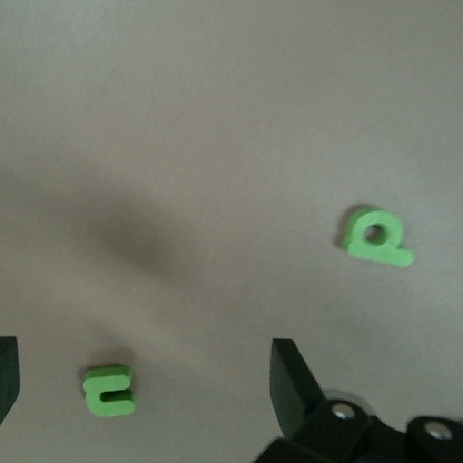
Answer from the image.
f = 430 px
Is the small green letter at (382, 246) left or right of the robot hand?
Right.

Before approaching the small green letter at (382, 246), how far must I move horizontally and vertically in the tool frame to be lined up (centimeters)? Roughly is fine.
Right by 11 cm, up by 4 cm.

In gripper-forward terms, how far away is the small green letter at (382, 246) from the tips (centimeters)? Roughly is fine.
4 cm.

